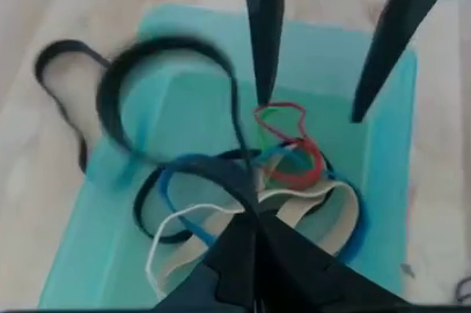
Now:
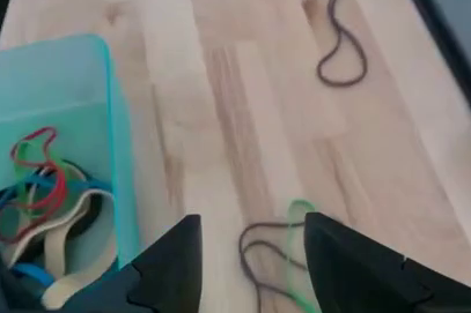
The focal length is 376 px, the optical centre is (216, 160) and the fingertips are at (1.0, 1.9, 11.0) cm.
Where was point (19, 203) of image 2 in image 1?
[263, 166]
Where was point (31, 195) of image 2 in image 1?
[276, 164]
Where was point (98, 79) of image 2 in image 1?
[352, 76]
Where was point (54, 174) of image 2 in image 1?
[306, 154]
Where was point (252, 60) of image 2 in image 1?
out of view
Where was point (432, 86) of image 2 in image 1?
out of view
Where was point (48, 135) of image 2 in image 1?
[298, 113]
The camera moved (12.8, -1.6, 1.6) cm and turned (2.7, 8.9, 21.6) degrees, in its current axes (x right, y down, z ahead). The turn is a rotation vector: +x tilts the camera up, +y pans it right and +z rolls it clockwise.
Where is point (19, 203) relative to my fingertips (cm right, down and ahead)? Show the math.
In image 1: (263, 166)
Lens distortion: small
With the camera's turn undone = (263, 166) rotated by (-2.7, -8.9, -21.6) degrees = (208, 176)
Disparity in x = 208 - 19 = 189 px
Pixels from centre = 208 - 216 = -8 px
Depth = (focal length * move right - pixels from centre * move ahead) / disparity = (376 * 12.8 - (-8) * 1.6) / 189 = (4812.8 - (-12.8)) / 189 = 4825.6 / 189 = 25.5 cm
Right of the camera ~ -13.5 cm
Down from the camera ~ 3.0 cm
Offset = (right, down, depth) - fingertips = (-13.5, 3.0, 25.5) - (1.0, 1.9, 11.0) = (-14.5, 1.1, 14.5) cm
Between the fingers? no
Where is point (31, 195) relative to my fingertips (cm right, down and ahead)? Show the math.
In image 1: (276, 164)
Lens distortion: small
With the camera's turn undone = (276, 164) rotated by (-2.7, -8.9, -21.6) degrees = (219, 170)
Disparity in x = 219 - 31 = 188 px
Pixels from centre = 219 - 216 = 3 px
Depth = (focal length * move right - pixels from centre * move ahead) / disparity = (376 * 12.8 - 3 * 1.6) / 188 = (4812.8 - 4.8) / 188 = 4808 / 188 = 25.6 cm
Right of the camera = (x - centre x) * depth / focal length = (31 - 216) * 25.6 / 376 = -12.6 cm
Down from the camera = (y - centre y) * depth / focal length = (195 - 160) * 25.6 / 376 = 2.4 cm
Offset = (right, down, depth) - fingertips = (-12.6, 2.4, 25.6) - (1.0, 1.9, 11.0) = (-13.6, 0.5, 14.6) cm
Between the fingers? no
